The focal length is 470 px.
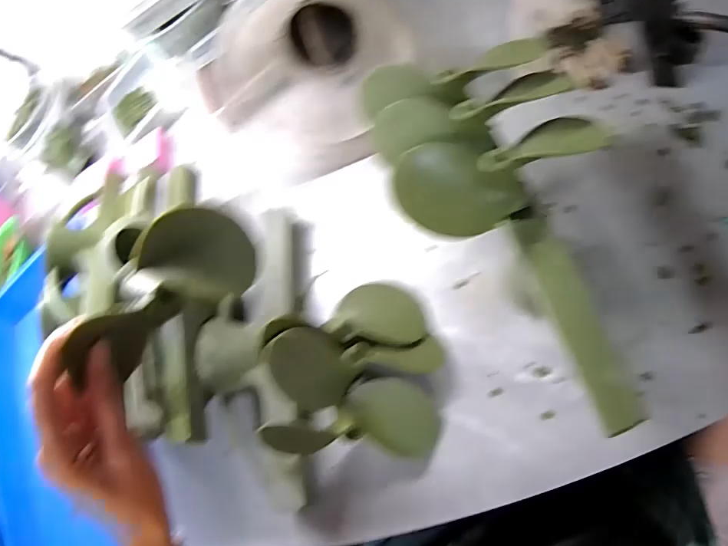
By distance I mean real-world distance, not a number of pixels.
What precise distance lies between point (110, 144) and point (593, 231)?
0.783m

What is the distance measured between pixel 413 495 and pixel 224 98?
526 millimetres

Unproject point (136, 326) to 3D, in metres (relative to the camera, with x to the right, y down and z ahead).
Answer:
(-0.140, 0.031, 0.262)

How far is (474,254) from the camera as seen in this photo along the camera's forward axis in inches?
17.85

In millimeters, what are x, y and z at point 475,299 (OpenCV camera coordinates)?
(104, 25, 434)

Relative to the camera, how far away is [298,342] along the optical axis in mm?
389

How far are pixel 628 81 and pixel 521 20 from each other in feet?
0.501

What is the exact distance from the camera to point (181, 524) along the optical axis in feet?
1.509

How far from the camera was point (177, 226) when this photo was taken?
29.2 cm

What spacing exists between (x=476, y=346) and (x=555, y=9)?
419 mm

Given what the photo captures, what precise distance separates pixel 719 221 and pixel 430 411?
13.15 inches

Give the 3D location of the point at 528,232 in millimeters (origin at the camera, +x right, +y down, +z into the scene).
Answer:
(120, -30, 331)

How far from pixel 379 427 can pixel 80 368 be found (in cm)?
25.9

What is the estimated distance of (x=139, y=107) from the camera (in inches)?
29.33

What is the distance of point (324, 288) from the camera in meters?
0.498

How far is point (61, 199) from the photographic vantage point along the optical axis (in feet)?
2.720

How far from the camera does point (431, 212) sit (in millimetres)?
333

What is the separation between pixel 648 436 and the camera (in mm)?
332
